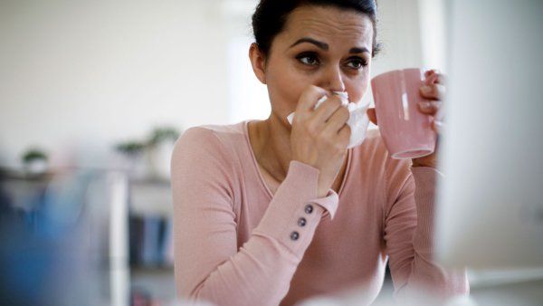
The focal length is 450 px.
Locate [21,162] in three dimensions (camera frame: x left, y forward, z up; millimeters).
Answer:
(1623, 2941, -62)

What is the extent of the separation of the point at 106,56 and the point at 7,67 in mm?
672

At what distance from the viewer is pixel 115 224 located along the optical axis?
2893 mm

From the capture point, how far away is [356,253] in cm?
100

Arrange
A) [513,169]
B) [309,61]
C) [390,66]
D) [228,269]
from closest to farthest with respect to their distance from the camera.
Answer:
[513,169] → [228,269] → [309,61] → [390,66]

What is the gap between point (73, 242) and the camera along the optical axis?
246 cm

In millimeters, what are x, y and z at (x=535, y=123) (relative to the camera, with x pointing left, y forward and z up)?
(-259, 445, 29)

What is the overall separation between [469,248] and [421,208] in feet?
1.43

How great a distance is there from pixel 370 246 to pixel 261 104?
296 centimetres

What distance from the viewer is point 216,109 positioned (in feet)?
12.8

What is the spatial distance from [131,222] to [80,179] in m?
0.63

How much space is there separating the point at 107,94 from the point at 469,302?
129 inches

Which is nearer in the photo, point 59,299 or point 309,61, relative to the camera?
point 309,61

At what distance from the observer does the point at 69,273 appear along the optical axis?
7.57ft

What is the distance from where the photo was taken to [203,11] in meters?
3.95

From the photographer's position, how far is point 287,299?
951 mm

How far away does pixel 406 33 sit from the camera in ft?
9.25

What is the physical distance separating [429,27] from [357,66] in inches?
82.9

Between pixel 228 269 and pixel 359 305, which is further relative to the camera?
pixel 359 305

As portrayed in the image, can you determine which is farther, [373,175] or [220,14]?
[220,14]

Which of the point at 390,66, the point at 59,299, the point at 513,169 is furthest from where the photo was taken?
the point at 390,66

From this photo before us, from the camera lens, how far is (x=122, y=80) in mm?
3484

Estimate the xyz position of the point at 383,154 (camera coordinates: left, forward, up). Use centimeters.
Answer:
(-27, 108, 0)
